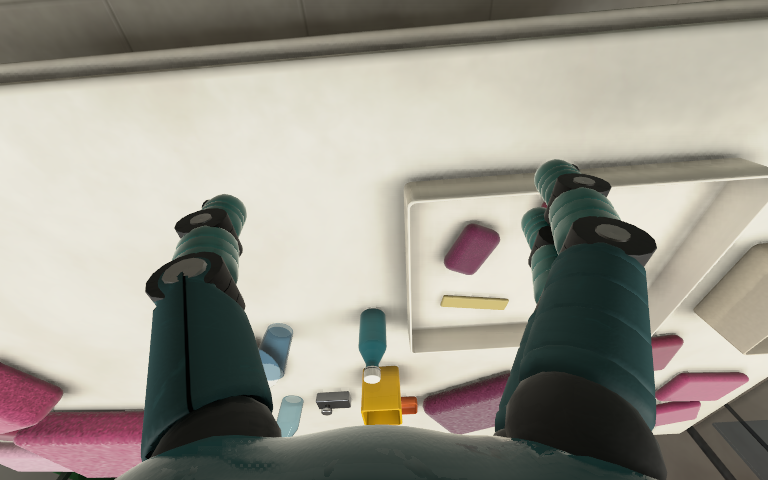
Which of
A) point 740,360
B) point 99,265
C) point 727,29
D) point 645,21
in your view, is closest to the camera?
point 727,29

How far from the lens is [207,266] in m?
0.080

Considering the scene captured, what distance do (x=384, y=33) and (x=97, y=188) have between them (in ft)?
1.441

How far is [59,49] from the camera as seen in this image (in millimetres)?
908

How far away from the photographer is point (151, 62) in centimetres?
34.1

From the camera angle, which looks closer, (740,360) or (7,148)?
(7,148)

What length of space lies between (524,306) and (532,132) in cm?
34.6

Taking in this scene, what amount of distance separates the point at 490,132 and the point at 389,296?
32.7cm

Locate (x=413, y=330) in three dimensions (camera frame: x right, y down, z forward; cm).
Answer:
(6.2, 19.1, 57.1)

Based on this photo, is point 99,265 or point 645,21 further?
point 99,265

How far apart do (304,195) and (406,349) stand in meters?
0.433

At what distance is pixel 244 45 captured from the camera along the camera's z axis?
334 millimetres

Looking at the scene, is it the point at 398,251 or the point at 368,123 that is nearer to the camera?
the point at 368,123

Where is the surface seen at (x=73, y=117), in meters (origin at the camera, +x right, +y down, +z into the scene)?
(-0.369, -0.146, 0.322)

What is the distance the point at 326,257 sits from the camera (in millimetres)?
459

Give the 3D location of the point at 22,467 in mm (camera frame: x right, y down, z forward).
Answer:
(-1240, 781, 929)

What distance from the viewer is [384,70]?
0.300 metres

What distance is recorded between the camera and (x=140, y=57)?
0.338m

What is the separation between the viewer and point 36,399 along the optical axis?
643 millimetres

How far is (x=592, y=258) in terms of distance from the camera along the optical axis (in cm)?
6.1

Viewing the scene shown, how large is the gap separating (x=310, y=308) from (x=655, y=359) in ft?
2.611

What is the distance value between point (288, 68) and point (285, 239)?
238 millimetres

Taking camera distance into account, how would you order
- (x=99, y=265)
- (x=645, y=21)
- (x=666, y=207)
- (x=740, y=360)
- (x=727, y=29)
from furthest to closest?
(x=740, y=360)
(x=99, y=265)
(x=666, y=207)
(x=645, y=21)
(x=727, y=29)
